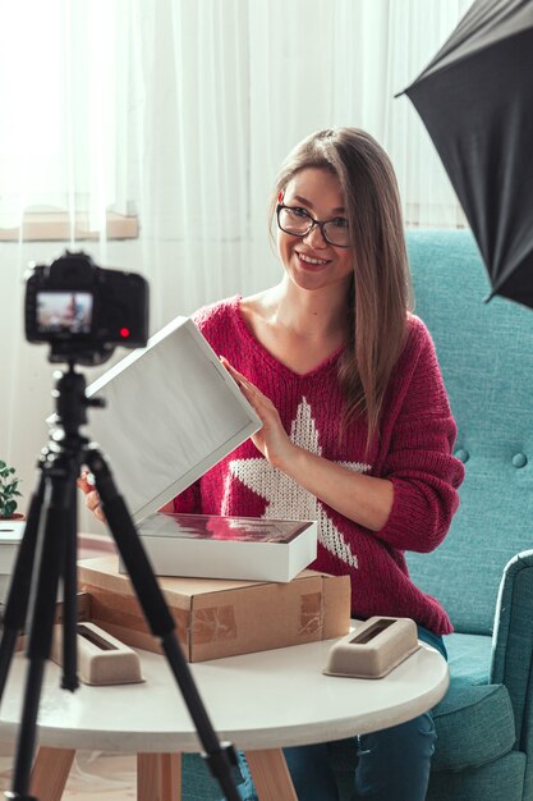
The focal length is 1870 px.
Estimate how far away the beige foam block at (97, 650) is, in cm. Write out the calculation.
Opposite edges: (55, 625), (141, 682)
Actual span ~ 14.2 cm
Span in pixels = sqrt((141 - 55)**2 + (682 - 625)**2) = 103 px
Depth = focal length * actual span / span in pixels = 1870 * 14.2 / 103 = 257.8 cm
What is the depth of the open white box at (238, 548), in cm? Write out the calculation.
Opposite edges: (142, 543), (316, 553)
Actual span ~ 25.7 cm
Span in pixels = sqrt((316 - 142)**2 + (553 - 543)**2) = 174 px
Depth = focal length * actual span / span in pixels = 1870 * 25.7 / 174 = 276.2 cm
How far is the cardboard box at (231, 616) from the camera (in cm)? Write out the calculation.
Opposite edges: (84, 603), (349, 621)
Actual span ~ 38.9 cm
Span in pixels = sqrt((349 - 84)**2 + (621 - 603)**2) = 266 px
Depth = focal length * actual span / span in pixels = 1870 * 38.9 / 266 = 273.5 cm
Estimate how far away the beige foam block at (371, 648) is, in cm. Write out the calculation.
Opposite edges: (330, 676), (410, 619)
Actual span ~ 13.9 cm
Span in pixels = sqrt((410 - 330)**2 + (676 - 619)**2) = 98 px
Depth = focal length * actual span / span in pixels = 1870 * 13.9 / 98 = 265.2 cm
